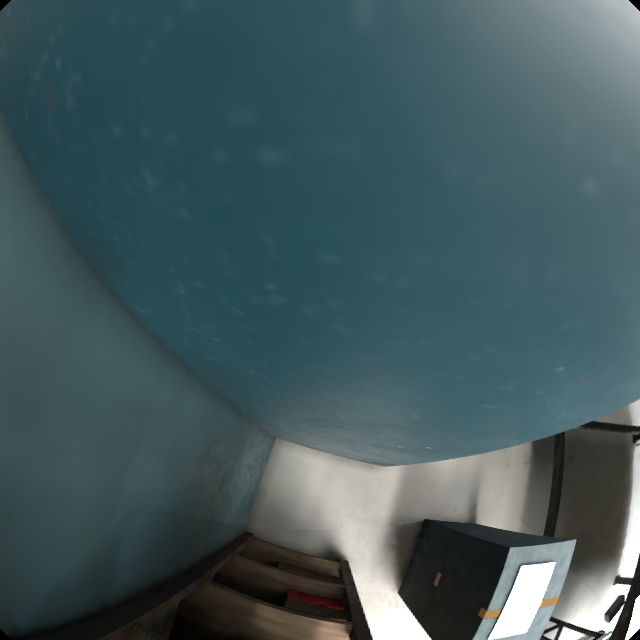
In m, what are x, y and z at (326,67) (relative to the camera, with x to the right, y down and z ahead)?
(0.001, -0.054, 0.039)

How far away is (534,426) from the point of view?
0.577 ft

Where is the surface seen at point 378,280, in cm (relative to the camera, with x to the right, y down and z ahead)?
(2.1, -1.4, 9.3)

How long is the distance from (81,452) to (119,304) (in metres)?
0.154

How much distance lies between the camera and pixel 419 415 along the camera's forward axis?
0.706ft

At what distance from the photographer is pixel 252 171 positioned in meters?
0.068

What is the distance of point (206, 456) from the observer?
1.440 feet

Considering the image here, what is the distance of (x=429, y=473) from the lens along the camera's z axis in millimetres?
922

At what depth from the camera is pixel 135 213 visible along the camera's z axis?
95 millimetres

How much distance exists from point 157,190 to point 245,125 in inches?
1.97

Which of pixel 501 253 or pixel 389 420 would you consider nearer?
pixel 501 253

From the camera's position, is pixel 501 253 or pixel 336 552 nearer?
pixel 501 253

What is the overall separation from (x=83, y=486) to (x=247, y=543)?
2.802 feet

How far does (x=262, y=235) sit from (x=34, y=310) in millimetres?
188

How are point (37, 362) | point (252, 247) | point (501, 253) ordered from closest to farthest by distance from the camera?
point (501, 253) → point (252, 247) → point (37, 362)

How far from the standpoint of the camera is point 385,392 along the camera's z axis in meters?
0.186

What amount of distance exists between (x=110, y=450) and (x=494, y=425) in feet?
1.274

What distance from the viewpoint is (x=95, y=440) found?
183mm

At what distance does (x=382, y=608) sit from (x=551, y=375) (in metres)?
1.239

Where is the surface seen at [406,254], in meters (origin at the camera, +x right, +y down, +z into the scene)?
(0.027, -0.020, 0.079)

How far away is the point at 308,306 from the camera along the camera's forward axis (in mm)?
120

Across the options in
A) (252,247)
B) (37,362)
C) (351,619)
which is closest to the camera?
(252,247)

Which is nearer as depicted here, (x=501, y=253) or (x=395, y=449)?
(x=501, y=253)
